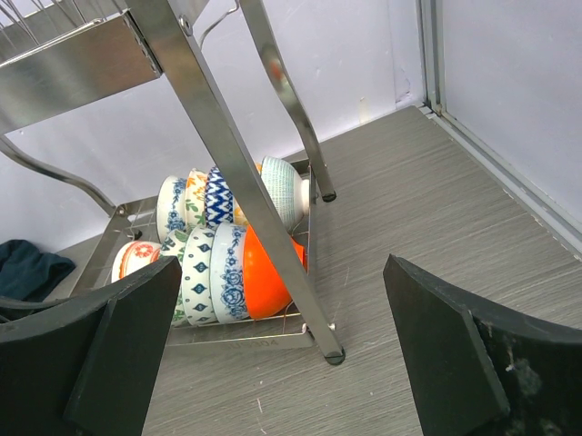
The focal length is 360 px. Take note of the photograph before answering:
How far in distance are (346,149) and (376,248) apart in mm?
238

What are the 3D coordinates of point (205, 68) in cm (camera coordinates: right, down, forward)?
(-4.0, -7.7, 17.8)

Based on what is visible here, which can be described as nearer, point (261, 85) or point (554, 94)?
point (554, 94)

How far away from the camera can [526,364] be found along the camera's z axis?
0.062 meters

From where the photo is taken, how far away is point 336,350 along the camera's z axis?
37.6 cm

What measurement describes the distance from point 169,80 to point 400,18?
1.833 ft

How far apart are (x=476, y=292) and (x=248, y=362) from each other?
0.273 m

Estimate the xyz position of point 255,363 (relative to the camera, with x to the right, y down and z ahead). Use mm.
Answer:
(-36, 168, 423)

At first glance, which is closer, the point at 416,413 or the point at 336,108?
the point at 416,413

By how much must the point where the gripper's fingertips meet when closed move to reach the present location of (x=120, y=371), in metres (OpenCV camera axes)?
(-0.044, 0.024, -0.051)

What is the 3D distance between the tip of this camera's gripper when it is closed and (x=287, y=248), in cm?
11.9

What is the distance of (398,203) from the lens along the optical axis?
51.5cm

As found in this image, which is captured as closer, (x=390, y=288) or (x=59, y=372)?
(x=59, y=372)

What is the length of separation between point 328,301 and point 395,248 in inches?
4.38

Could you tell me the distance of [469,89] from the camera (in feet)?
1.901

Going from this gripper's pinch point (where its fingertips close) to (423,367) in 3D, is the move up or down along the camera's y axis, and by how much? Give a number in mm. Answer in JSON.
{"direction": "down", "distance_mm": 27}

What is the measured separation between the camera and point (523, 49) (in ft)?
1.420

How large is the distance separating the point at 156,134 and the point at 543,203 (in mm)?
621

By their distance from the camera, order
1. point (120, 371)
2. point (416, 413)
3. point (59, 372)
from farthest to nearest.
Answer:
point (416, 413) → point (120, 371) → point (59, 372)

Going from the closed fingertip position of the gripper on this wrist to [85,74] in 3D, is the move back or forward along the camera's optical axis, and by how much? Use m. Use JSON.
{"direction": "forward", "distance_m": 0.023}

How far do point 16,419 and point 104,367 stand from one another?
0.083 ft

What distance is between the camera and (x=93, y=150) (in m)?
0.640

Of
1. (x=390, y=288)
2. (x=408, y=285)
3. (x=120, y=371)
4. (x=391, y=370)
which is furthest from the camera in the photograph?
(x=391, y=370)

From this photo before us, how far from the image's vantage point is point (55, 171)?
21.16 inches

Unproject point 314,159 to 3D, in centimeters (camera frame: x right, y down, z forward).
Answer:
(4.0, -9.0, 50.9)

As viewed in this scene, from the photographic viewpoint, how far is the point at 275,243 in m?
0.265

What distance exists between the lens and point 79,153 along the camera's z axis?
63.9cm
